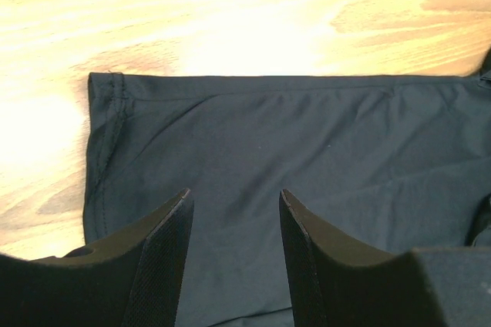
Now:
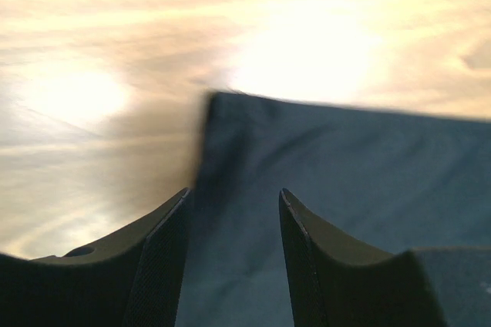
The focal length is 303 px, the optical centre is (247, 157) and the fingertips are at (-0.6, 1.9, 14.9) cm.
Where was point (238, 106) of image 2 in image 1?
[117, 84]
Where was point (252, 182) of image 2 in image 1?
[148, 155]
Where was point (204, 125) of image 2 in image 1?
[87, 106]
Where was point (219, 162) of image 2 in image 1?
[110, 139]
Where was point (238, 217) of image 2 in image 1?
[141, 189]
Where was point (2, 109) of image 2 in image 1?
out of view
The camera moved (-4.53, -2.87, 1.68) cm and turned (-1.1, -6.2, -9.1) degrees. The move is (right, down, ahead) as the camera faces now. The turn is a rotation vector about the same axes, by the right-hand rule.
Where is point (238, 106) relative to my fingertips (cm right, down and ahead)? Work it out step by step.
Same point in image 1: (117, 84)
Lens distortion: small
Corrected for the turn = (117, 84) rotated by (1.1, 6.2, 9.1) degrees = (167, 64)
Shift in x = 167 - 238 = -71 px
Pixels from centre = 167 - 247 = -80 px
Depth = (focal length * move right - pixels from centre * move ahead) / shift = (303 * (-4.53) - (-80) * 1.68) / (-71) = (-1372.59 - (-134.4)) / (-71) = -1238.19 / (-71) = 17.4 cm
Right of the camera = (x - centre x) * depth / focal length = (238 - 247) * 17.4 / 303 = -0.5 cm
Down from the camera = (y - centre y) * depth / focal length = (106 - 157) * 17.4 / 303 = -2.9 cm
From the fingertips = (right, down, depth) - fingertips = (-0.5, -2.9, 17.4) - (-0.6, 1.9, 14.9) = (0.1, -4.8, 2.5) cm
Would the fingertips close on that exact spot? no
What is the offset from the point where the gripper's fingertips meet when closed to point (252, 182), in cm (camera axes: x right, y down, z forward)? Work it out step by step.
Same point in image 1: (148, 155)
Lens distortion: small
Corrected for the turn = (148, 155) rotated by (1.1, 6.2, 9.1) degrees = (185, 137)
Shift in x = 185 - 252 = -67 px
Pixels from centre = 185 - 247 = -62 px
Depth = (focal length * move right - pixels from centre * move ahead) / shift = (303 * (-4.53) - (-62) * 1.68) / (-67) = (-1372.59 - (-104.16)) / (-67) = -1268.43 / (-67) = 18.9 cm
Right of the camera = (x - centre x) * depth / focal length = (252 - 247) * 18.9 / 303 = 0.3 cm
Down from the camera = (y - centre y) * depth / focal length = (182 - 157) * 18.9 / 303 = 1.6 cm
From the fingertips = (right, down, depth) - fingertips = (0.3, 1.6, 18.9) - (-0.6, 1.9, 14.9) = (0.9, -0.3, 4.0) cm
Would the fingertips close on that exact spot? no
